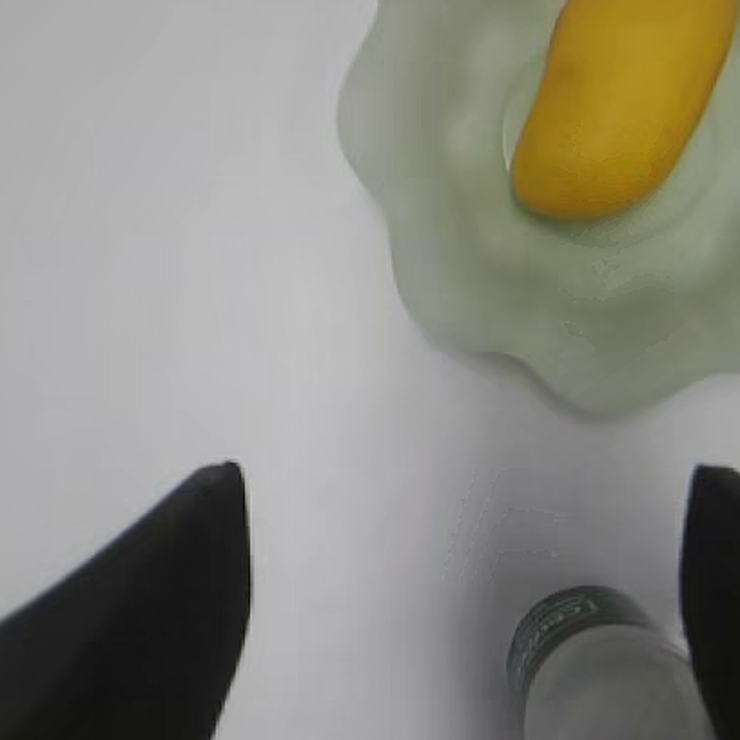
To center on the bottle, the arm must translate right.
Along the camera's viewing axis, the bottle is 24.4 centimetres out.
